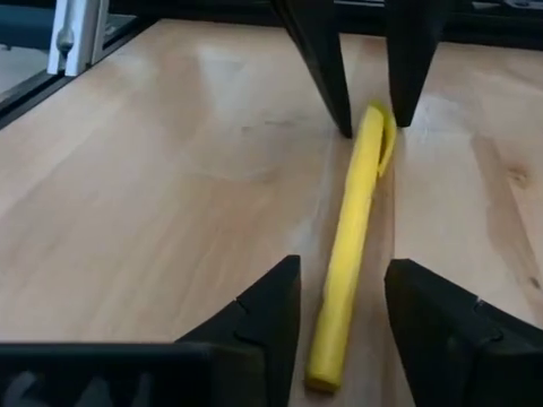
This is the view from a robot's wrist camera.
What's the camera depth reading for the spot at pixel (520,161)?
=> 0.126 metres
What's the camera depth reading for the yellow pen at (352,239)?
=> 0.098 metres
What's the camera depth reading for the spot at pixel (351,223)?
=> 0.101 metres
